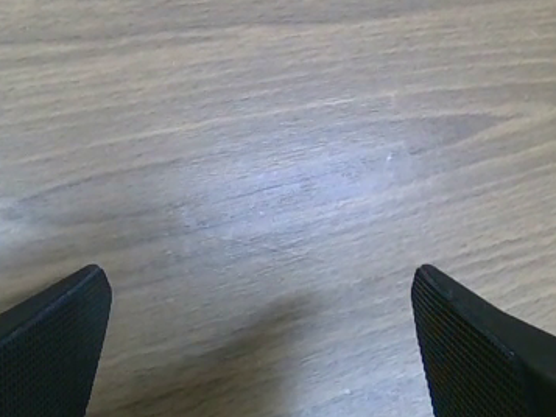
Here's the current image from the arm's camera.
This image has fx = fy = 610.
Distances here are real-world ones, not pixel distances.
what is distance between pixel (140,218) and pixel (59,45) 5.1 centimetres
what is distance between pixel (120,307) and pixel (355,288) 6.9 centimetres
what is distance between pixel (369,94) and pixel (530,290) 8.6 centimetres
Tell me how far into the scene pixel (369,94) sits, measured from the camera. 19.2 centimetres
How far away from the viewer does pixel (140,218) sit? 16.4 centimetres
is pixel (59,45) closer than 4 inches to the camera nope
